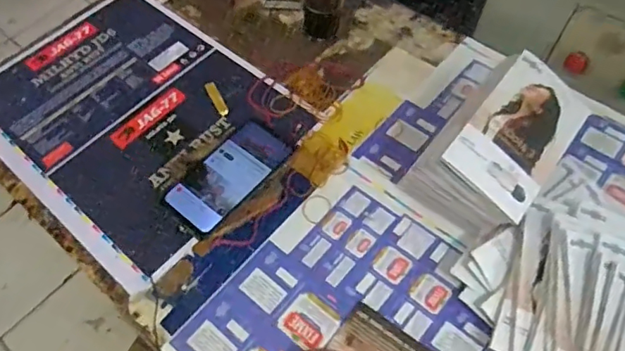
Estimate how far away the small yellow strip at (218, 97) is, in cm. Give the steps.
Edges: (207, 82), (226, 116)
Actual span ≈ 5.4 cm
Span in the image = √((226 − 207)² + (116 − 82)²) = 39 px
Focal length ≈ 530 px
Distance = focal length × actual span / span in the image = 530 × 5.4 / 39 = 73.4 cm
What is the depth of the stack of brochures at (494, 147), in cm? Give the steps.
Edges: (557, 76), (443, 218)
Actual span ≈ 20.4 cm
Span in the image = √((557 − 443)² + (218 − 76)²) = 182 px
Distance = focal length × actual span / span in the image = 530 × 20.4 / 182 = 59.4 cm
